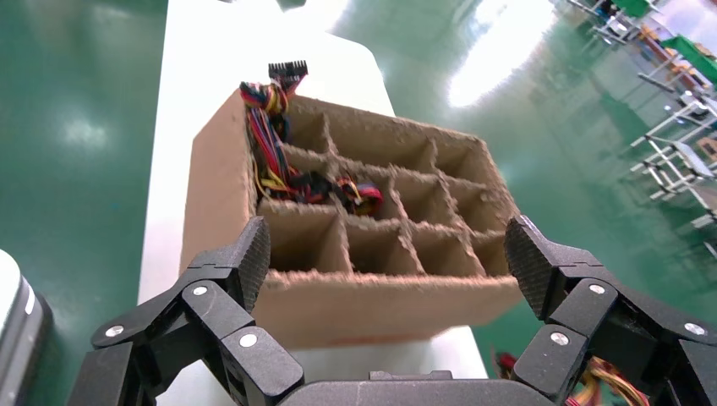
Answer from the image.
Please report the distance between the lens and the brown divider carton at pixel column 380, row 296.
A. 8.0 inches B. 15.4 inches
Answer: B. 15.4 inches
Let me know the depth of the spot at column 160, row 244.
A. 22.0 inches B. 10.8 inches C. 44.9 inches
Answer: A. 22.0 inches
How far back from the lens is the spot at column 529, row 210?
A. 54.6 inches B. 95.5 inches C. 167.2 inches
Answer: B. 95.5 inches
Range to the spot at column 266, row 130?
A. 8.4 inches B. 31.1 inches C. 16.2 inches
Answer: C. 16.2 inches
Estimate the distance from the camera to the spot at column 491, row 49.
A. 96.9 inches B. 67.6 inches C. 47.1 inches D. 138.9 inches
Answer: D. 138.9 inches
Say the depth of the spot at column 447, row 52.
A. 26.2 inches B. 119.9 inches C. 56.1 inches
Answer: B. 119.9 inches
